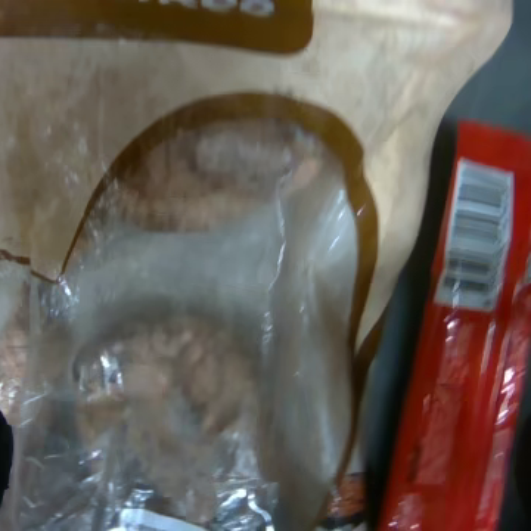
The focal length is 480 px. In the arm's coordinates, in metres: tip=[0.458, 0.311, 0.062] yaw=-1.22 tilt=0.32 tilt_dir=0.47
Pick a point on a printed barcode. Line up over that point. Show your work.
Printed barcode: at (481, 216)
Going straight down, the gripper lands at: (258, 394)
Error right in the picture ≈ 0.053 m
Error up in the picture ≈ 0.043 m
Picture right, in the arm's axes = (cos(yaw), sin(yaw)) = (cos(-1.22), sin(-1.22)) = (0.344, -0.939)
Picture up, in the arm's axes = (-sin(yaw), cos(yaw)) = (0.939, 0.344)
Move = error right * picture right + error up * picture up = 0.053 * (0.344, -0.939) + 0.043 * (0.939, 0.344) = (0.059, -0.035) m
New position = tip + move = (0.458, 0.311) + (0.059, -0.035) = (0.517, 0.276) m
Length of the move = sqrt(0.059^2 + (-0.035)^2) = 0.069 m
Lined up before moving (within 0.02 m)? 0.069 >= 0.02, so no
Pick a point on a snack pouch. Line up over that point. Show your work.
Snack pouch: at (136, 162)
Going straight down, the gripper lands at: (258, 394)
Error right in the picture ≈ -0.030 m
Error up in the picture ≈ 0.055 m
Picture right, in the arm's axes = (cos(yaw), sin(yaw)) = (cos(-1.22), sin(-1.22)) = (0.344, -0.939)
Picture up, in the arm's axes = (-sin(yaw), cos(yaw)) = (0.939, 0.344)
Move = error right * picture right + error up * picture up = -0.030 * (0.344, -0.939) + 0.055 * (0.939, 0.344) = (0.041, 0.047) m
New position = tip + move = (0.458, 0.311) + (0.041, 0.047) = (0.499, 0.358) m
Length of the move = sqrt(0.041^2 + 0.047^2) = 0.062 m
Lined up before moving (within 0.02 m)? 0.062 >= 0.02, so no
